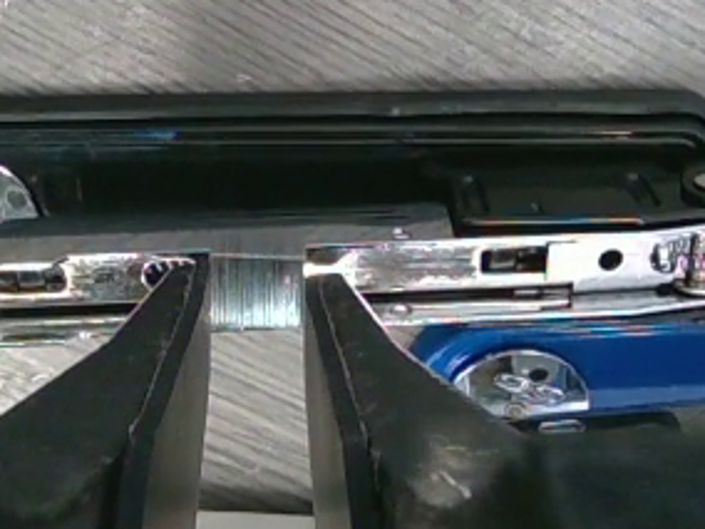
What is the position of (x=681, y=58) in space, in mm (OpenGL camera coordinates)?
(57, 36, -173)

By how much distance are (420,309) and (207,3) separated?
2.51 inches

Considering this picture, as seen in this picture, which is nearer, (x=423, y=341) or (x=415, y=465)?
(x=415, y=465)

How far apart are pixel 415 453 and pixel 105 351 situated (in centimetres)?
4.1

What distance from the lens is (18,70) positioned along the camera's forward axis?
0.169 metres

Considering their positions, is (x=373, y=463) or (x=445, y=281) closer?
(x=373, y=463)

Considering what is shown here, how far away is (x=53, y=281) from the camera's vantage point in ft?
0.519

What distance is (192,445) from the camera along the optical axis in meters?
0.133

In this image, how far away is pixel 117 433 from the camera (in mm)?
84

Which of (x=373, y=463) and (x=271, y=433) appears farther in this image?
(x=271, y=433)

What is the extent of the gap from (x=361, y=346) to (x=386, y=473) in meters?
0.036

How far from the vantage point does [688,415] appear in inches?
8.39

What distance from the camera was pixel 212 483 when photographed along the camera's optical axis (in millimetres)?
218

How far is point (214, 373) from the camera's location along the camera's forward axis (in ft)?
0.668

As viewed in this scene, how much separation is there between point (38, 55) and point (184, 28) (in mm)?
27

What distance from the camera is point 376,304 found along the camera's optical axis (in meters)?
0.165

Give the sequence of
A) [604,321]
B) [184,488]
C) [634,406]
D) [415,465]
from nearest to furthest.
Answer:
[415,465], [184,488], [604,321], [634,406]

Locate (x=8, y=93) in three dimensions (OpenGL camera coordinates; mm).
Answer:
(-62, 31, -171)

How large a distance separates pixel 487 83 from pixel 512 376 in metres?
0.062

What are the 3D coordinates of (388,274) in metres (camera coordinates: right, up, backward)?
(0.006, -0.001, -0.160)

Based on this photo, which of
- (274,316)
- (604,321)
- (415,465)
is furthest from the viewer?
(604,321)

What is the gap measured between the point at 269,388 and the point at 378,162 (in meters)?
0.059

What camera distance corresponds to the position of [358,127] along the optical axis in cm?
17.8
